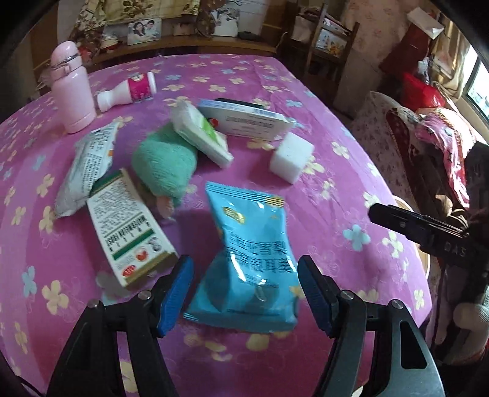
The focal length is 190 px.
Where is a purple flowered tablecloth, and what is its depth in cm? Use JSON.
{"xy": [336, 189], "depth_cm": 22.8}
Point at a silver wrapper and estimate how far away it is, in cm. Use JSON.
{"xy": [87, 171], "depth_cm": 13.2}
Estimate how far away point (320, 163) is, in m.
0.249
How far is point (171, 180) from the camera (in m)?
0.137
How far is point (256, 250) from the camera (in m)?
0.138
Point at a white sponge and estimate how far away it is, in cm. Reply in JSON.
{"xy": [292, 157], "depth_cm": 19.6}
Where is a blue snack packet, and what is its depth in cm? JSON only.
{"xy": [251, 260], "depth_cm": 13.1}
